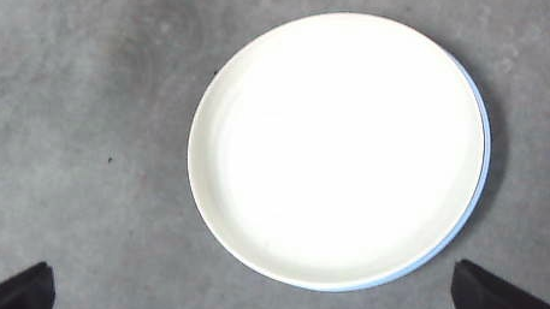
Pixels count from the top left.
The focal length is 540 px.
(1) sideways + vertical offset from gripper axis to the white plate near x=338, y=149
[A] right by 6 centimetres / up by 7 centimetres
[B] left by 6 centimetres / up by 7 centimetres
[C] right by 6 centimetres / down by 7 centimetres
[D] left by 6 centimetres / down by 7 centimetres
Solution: [C]
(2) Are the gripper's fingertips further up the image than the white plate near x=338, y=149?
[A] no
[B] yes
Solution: [A]
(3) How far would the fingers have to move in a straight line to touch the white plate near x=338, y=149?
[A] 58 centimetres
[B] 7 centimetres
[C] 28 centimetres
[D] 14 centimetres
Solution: [C]
